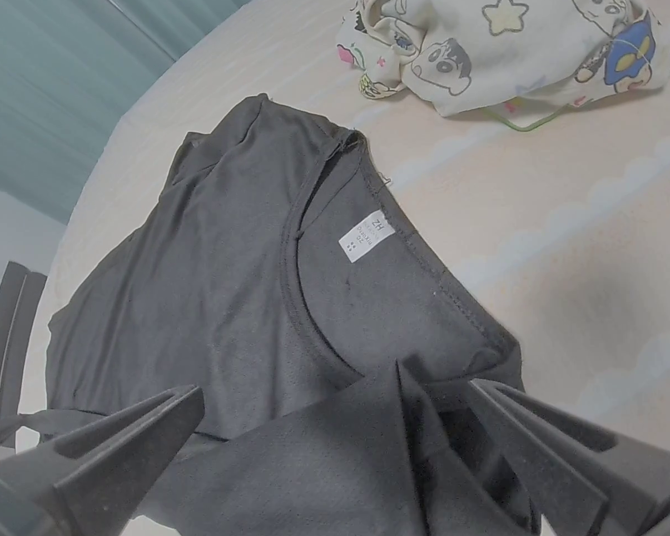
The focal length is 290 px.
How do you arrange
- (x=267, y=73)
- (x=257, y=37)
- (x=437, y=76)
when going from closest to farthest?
(x=437, y=76), (x=267, y=73), (x=257, y=37)

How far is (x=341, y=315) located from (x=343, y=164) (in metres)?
0.106

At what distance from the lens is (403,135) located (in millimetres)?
188

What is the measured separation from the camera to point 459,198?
0.154m

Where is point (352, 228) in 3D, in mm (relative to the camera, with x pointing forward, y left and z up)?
(175, -11, 24)

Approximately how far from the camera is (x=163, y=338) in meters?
0.219

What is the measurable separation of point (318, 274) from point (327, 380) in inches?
2.44

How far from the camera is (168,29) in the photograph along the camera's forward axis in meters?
0.990

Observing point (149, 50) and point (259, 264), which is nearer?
point (259, 264)

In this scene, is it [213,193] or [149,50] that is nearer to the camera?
[213,193]

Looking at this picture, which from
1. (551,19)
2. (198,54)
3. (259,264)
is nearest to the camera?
(551,19)

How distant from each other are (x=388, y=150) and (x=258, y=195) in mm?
109

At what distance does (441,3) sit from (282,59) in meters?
0.306

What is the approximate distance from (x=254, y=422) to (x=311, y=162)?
0.591 ft

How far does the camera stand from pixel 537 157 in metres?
0.138

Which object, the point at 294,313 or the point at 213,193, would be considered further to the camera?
the point at 213,193

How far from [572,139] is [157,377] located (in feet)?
1.105

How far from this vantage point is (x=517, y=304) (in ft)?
0.394

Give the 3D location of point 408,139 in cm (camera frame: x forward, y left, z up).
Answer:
(18.4, -5.1, 8.7)

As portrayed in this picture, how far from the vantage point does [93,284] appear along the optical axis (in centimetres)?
35.2

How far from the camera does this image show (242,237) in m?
0.217

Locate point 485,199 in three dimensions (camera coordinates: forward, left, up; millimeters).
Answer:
(146, -83, 36)

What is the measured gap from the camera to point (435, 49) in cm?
14.2
